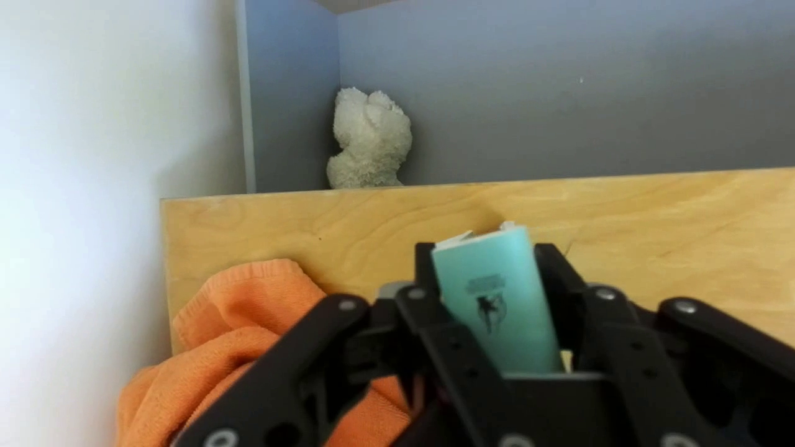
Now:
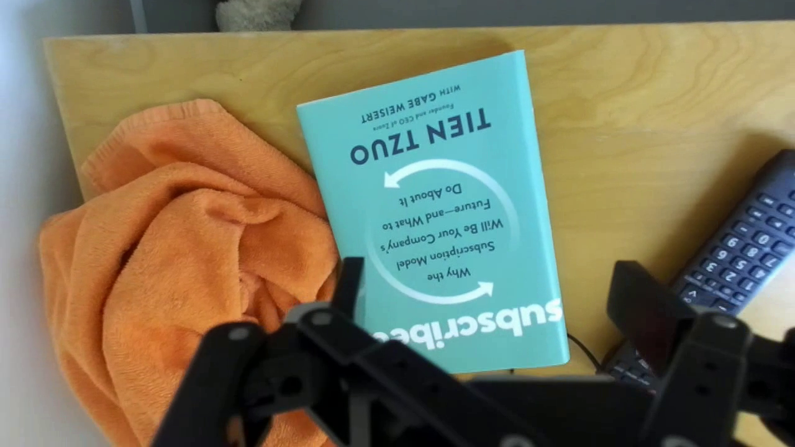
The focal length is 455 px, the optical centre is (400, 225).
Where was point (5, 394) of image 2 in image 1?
out of view
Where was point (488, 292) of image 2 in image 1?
out of view
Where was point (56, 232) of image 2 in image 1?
[132, 392]
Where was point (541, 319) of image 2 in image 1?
out of view
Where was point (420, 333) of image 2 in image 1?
out of view
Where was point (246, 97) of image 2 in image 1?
[324, 256]
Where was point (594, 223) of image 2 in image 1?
out of view
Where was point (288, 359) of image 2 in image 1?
on the gripper
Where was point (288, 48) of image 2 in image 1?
[367, 206]
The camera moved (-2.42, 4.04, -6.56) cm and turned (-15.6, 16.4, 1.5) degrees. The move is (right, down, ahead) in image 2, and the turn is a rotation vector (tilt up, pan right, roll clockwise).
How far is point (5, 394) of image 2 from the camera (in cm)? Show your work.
Same point in image 1: out of view, so can't triangulate
Depth ≈ 42.1 cm
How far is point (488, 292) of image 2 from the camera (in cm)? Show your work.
Same point in image 1: out of view, so can't triangulate
Depth ≈ 34.9 cm
